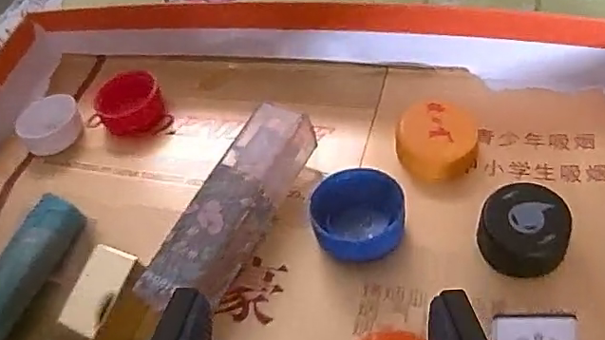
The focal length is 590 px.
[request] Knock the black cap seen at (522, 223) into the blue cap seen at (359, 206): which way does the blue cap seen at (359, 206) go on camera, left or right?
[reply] left
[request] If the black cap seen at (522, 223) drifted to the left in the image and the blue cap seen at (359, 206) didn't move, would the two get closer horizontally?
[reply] yes
